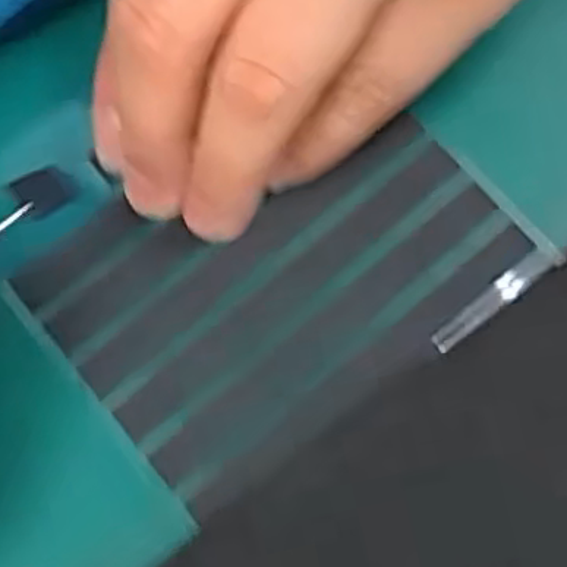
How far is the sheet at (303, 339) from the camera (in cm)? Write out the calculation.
Endpoints: (101, 401), (448, 151)
Physical span ≈ 9.2 cm
Span in pixels = √((448 − 101)² + (401 − 151)²) = 428 px
Focal length ≈ 920 px
Distance = focal length × physical span / span in pixels = 920 × 9.2 / 428 = 19.8 cm
